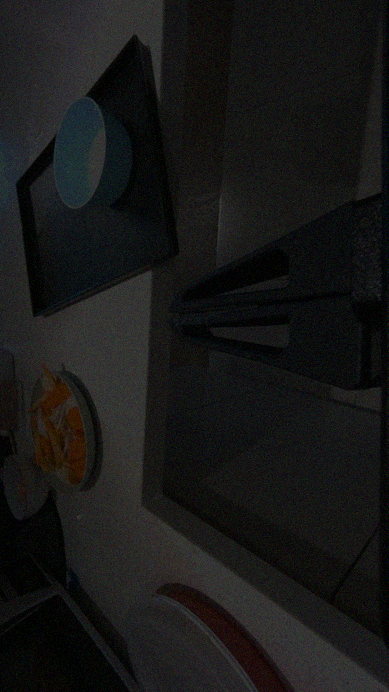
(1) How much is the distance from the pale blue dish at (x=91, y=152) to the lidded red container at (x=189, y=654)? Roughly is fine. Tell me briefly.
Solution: 579mm or so.
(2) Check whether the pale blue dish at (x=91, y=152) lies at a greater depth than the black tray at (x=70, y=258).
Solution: Nope.
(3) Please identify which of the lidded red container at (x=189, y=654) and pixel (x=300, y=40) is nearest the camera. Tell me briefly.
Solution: It's the lidded red container at (x=189, y=654).
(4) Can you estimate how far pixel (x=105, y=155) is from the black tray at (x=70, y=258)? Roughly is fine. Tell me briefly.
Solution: Around 201mm.
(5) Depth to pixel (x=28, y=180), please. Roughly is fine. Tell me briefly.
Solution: 604mm from the camera.
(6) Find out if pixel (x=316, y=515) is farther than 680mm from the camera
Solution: Nope.
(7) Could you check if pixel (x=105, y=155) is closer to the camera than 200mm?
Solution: Nope.
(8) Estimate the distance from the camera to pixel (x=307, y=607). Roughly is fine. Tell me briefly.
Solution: Approximately 319mm.
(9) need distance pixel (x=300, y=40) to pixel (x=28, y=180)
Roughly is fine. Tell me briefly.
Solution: Close to 1034mm.
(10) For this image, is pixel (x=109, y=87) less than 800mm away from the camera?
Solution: Yep.
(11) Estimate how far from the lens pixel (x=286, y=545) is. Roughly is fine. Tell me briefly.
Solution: Estimated at 426mm.
